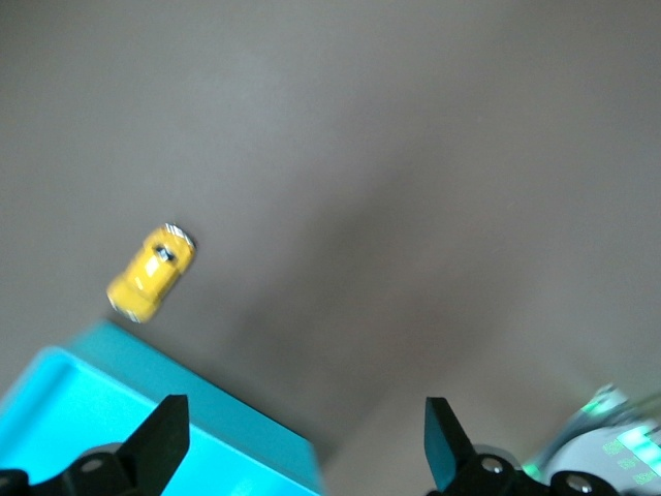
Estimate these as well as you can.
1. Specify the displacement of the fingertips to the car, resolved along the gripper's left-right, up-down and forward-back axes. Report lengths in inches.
6.0 inches to the left, then 1.0 inches up, then 7.7 inches forward
